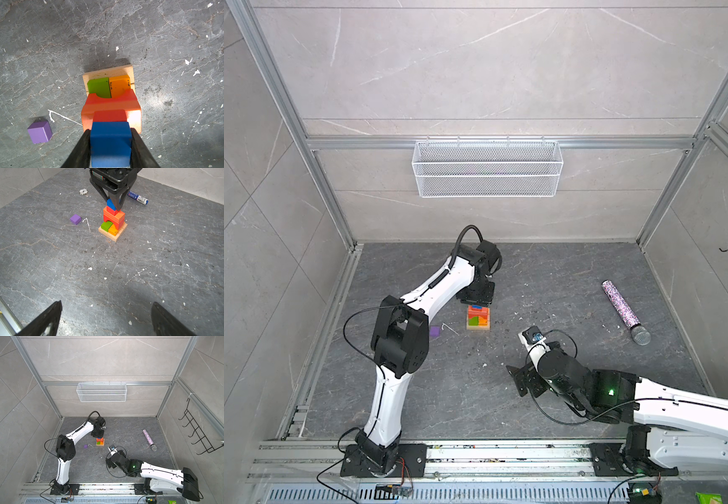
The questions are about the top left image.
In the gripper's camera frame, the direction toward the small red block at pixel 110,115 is up.
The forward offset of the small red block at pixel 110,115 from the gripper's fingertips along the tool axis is 10 millimetres.
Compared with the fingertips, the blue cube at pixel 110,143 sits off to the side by 1 millimetre right.
